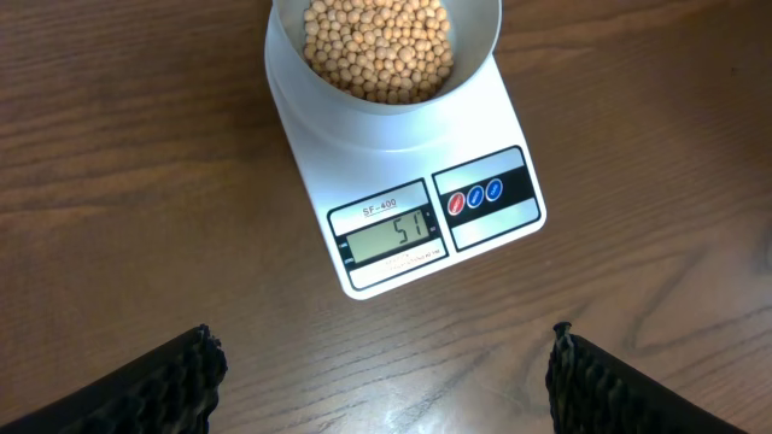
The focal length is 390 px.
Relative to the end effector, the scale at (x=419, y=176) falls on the right.
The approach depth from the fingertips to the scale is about 17.3 centimetres.
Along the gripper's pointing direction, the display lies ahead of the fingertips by 15.7 centimetres.
